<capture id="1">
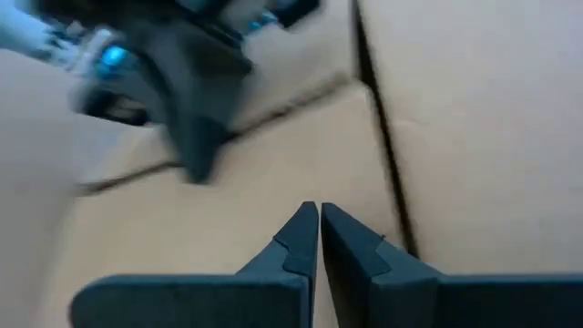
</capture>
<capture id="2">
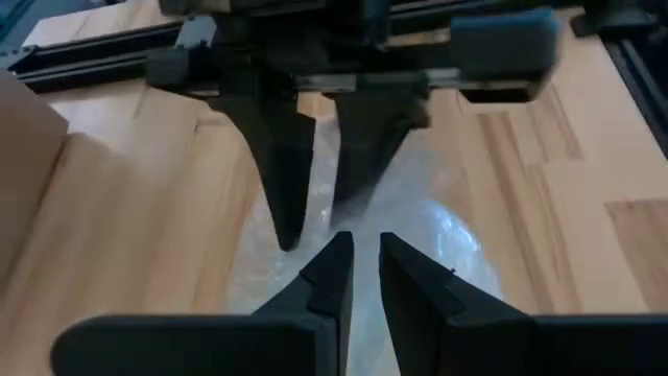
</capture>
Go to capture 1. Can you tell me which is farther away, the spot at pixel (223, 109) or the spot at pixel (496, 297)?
spot at pixel (223, 109)

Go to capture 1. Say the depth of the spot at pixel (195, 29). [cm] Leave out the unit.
16.3

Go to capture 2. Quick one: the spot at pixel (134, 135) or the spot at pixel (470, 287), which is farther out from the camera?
spot at pixel (134, 135)

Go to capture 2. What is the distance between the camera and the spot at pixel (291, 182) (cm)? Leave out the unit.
17.1

